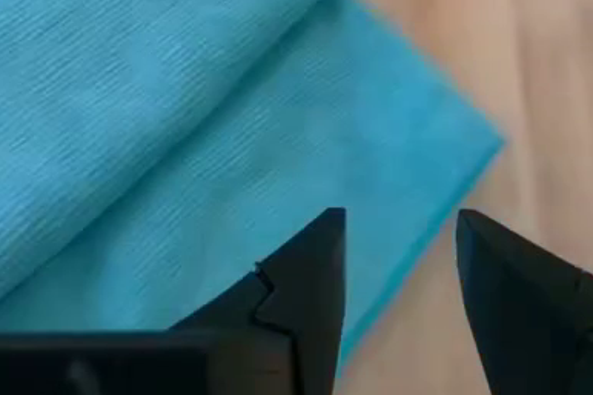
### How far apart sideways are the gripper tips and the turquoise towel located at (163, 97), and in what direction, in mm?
left 72 millimetres

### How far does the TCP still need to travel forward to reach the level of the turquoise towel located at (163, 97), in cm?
5.5 centimetres

